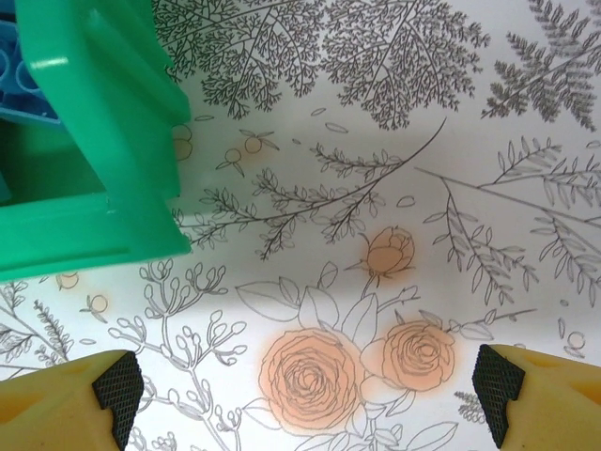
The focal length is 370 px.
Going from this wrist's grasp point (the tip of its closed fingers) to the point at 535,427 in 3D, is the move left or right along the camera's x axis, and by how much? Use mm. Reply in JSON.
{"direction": "right", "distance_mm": 44}

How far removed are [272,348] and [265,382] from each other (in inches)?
0.54

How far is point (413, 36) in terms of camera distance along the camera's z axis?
0.14 m

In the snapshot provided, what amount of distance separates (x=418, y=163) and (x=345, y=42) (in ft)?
0.18

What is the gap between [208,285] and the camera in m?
0.14

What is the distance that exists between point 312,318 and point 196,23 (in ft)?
0.42

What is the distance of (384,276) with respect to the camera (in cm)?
13.8

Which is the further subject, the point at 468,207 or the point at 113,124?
the point at 468,207

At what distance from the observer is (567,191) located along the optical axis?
134mm

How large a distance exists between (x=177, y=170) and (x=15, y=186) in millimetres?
69

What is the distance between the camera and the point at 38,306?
0.15 metres

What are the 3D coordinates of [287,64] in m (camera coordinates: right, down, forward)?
(-0.006, -0.064, 0.145)

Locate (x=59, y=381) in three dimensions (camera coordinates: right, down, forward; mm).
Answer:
(-49, 31, 73)

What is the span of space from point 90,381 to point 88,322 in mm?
86

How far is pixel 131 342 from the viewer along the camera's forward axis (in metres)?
0.14

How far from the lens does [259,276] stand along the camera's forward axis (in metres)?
0.14

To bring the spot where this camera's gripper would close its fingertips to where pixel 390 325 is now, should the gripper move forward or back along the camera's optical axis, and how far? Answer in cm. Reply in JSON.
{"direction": "forward", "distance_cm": 4.4}

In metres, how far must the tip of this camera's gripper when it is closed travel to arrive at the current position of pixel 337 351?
0.05

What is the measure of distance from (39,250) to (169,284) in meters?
0.05

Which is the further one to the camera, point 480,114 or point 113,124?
point 480,114

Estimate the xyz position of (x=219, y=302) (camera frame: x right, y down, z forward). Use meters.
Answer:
(-0.033, 0.030, 0.143)

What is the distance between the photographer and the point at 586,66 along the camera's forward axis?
0.14 meters

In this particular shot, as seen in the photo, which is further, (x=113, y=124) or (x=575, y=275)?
(x=575, y=275)

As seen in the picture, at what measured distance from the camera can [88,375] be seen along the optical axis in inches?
2.97

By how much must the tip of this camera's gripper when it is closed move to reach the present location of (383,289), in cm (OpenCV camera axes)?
(2.9, -1.1, 4.5)
